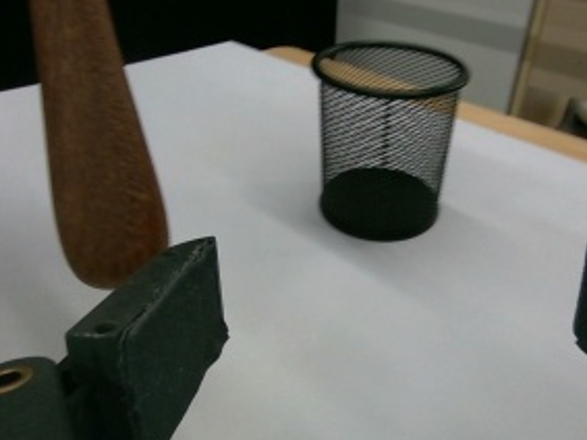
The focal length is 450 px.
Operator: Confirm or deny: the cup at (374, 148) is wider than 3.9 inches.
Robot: no
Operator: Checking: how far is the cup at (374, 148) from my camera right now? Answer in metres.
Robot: I'd estimate 0.246 metres.
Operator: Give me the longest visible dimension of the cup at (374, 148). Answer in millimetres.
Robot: Roughly 126 millimetres at its longest.
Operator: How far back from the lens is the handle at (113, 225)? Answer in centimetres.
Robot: The depth is 12.5 centimetres.
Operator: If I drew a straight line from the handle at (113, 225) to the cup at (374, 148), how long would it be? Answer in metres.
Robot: My estimate is 0.150 metres.
